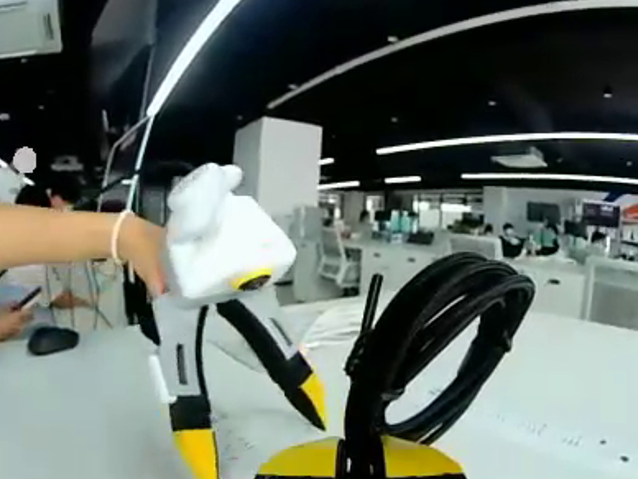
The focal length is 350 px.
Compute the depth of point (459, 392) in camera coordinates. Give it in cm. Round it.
About 14 cm.

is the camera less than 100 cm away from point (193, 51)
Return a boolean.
False

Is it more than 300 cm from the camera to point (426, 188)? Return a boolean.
True

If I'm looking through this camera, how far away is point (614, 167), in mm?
3860 mm from the camera.

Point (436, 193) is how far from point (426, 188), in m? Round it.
Approximately 0.17 m.

